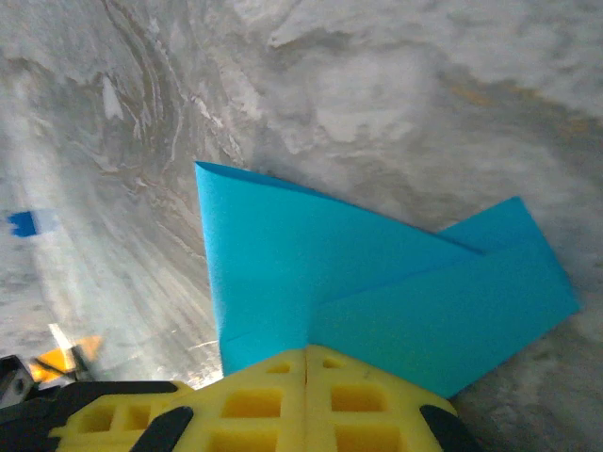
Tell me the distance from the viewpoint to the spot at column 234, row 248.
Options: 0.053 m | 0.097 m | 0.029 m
0.097 m
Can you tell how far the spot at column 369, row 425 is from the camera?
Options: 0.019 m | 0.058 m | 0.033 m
0.058 m
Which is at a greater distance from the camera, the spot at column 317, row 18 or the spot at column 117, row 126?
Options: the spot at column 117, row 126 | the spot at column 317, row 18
the spot at column 117, row 126
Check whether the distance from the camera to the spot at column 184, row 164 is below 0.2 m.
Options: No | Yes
Yes
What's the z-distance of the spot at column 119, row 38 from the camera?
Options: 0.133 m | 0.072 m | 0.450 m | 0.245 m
0.133 m
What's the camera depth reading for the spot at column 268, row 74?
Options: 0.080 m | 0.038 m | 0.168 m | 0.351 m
0.080 m
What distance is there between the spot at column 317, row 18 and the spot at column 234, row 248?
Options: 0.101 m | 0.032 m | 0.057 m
0.057 m
